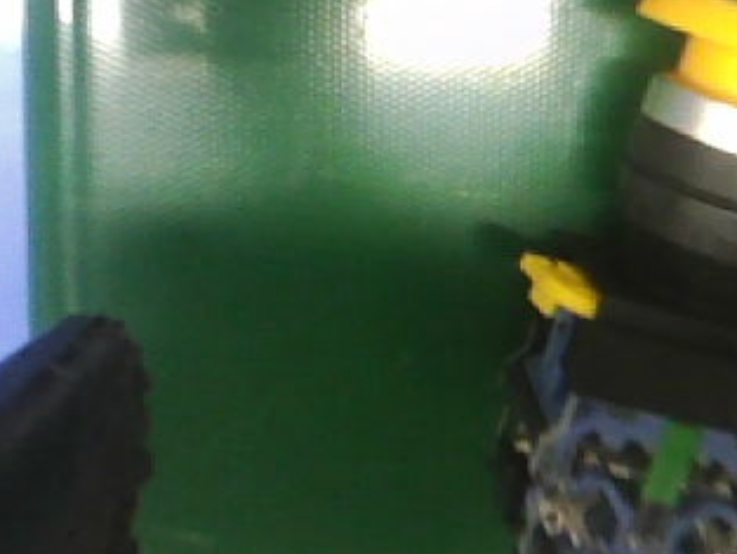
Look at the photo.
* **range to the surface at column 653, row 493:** 15.0 cm.
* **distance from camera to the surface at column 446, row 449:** 17.2 cm.
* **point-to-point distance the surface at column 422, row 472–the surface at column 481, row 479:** 0.9 cm.
